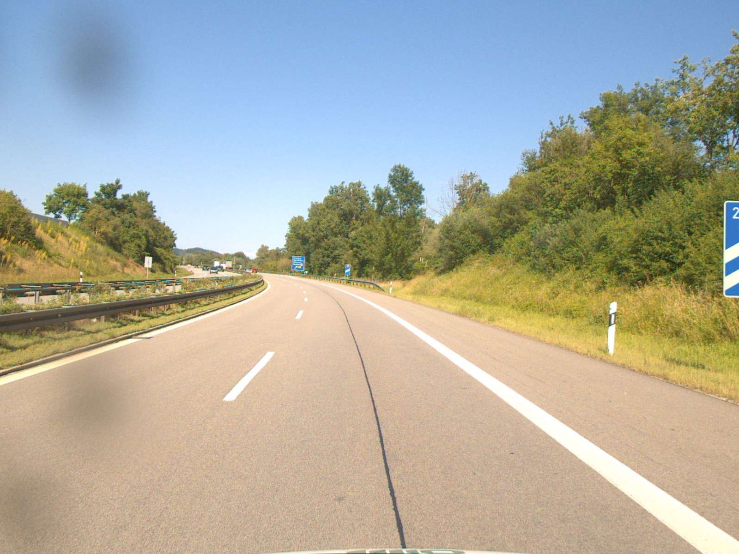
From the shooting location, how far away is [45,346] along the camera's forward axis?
1378 centimetres

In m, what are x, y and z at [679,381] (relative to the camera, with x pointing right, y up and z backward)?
(4.60, -1.48, -11.10)

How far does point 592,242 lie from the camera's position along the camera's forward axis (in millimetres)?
32506

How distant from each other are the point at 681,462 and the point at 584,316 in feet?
69.7

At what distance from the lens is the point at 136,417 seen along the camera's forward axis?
322 inches

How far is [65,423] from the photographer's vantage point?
786 cm

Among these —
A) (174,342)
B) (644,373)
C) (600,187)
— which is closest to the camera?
(644,373)

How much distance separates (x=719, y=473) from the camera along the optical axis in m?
5.81

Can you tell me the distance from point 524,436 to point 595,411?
1.62 metres

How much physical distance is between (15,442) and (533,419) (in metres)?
5.13

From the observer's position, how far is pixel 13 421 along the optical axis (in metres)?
7.84

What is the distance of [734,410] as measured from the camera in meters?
8.57

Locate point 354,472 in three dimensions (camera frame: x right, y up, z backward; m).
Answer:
(-0.11, -1.44, -5.76)

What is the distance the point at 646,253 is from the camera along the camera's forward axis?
25212 mm

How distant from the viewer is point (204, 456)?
6344mm

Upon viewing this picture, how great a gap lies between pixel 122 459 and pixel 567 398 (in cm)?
554

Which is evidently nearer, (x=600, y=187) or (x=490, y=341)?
(x=490, y=341)

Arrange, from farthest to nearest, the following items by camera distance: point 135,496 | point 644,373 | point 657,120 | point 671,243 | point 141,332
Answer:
point 657,120
point 671,243
point 141,332
point 644,373
point 135,496

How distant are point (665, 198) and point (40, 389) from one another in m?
23.5

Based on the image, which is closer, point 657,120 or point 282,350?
point 282,350

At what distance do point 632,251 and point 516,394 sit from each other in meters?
18.8

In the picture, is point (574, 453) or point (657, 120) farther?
point (657, 120)

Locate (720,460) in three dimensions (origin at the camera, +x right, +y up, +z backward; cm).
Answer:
(292, -145, -624)
